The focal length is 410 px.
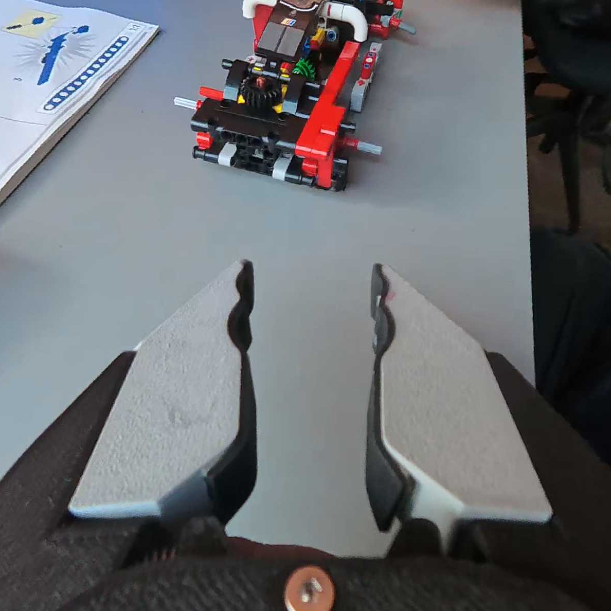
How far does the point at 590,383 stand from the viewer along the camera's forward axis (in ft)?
0.943

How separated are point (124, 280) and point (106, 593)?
0.184 meters

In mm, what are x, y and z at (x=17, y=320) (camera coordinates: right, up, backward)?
(-137, -7, -200)

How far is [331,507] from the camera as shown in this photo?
0.164 metres

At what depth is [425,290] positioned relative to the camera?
22.0 cm

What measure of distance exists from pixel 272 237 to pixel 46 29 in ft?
0.886

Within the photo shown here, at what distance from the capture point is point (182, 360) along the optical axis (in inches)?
3.57

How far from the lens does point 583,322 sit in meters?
0.324

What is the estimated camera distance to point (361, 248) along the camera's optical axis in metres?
0.232

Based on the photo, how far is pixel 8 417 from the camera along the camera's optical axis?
176 mm

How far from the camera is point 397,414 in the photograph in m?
0.078

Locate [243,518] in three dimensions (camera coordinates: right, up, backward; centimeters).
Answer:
(-2.4, -8.2, -16.1)

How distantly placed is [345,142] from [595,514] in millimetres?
230

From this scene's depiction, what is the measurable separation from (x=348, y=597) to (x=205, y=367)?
52 millimetres

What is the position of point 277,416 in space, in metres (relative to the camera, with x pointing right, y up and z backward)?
(-0.012, -0.049, -0.182)

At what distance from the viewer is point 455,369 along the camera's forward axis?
0.087 meters
